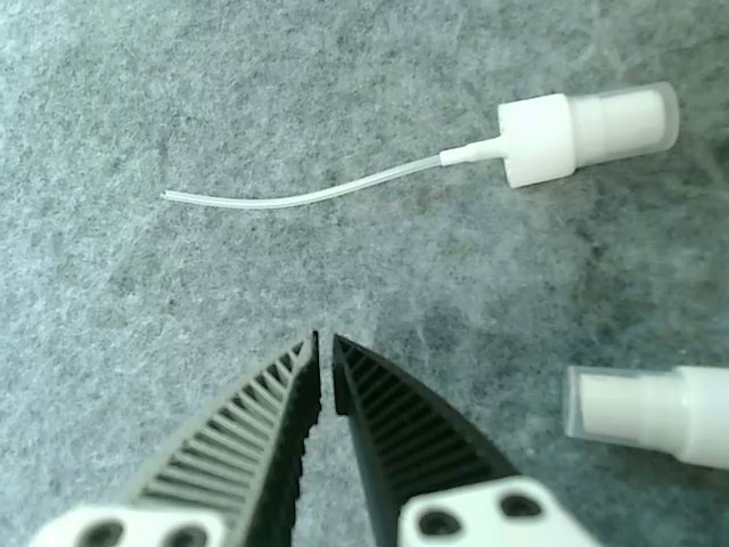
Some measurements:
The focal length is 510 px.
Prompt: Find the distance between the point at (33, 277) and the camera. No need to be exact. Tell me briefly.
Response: In camera coordinates, the point at (33, 277) has a depth of 0.19 meters.

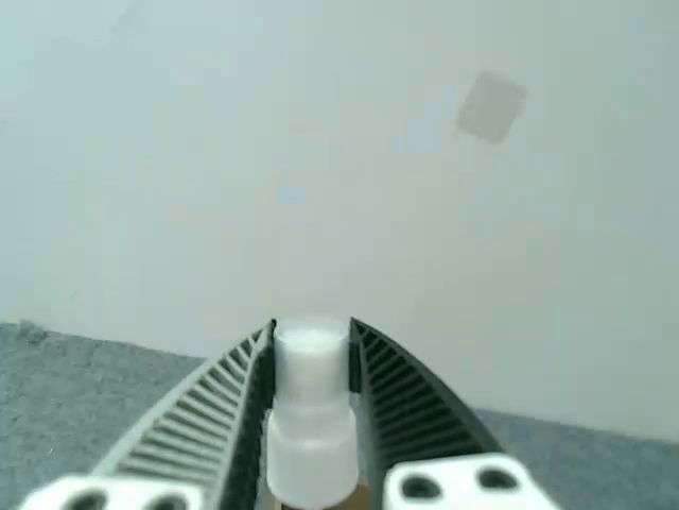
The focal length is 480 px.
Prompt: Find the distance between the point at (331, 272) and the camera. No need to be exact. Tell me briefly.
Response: In camera coordinates, the point at (331, 272) has a depth of 0.54 meters.

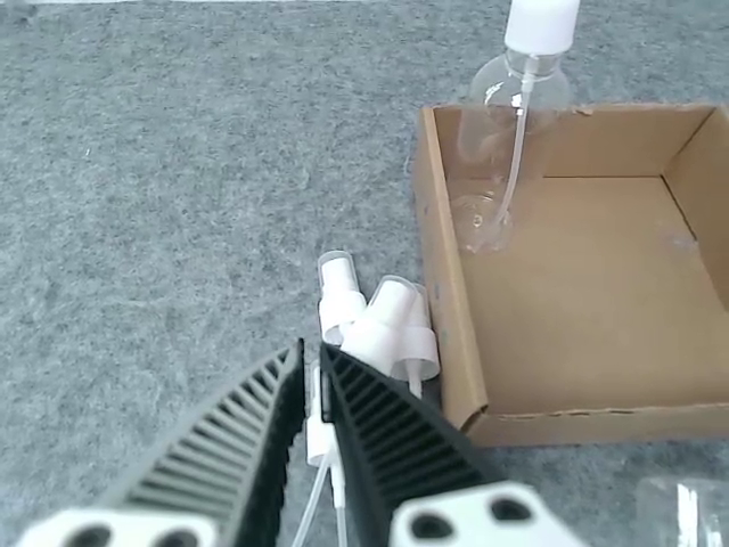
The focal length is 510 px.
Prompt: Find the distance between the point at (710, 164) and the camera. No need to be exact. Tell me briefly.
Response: In camera coordinates, the point at (710, 164) has a depth of 0.29 meters.

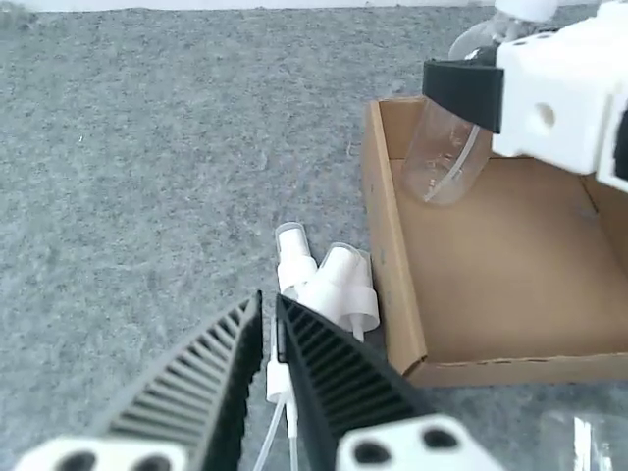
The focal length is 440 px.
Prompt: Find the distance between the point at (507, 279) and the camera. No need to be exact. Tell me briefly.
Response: In camera coordinates, the point at (507, 279) has a depth of 0.28 meters.

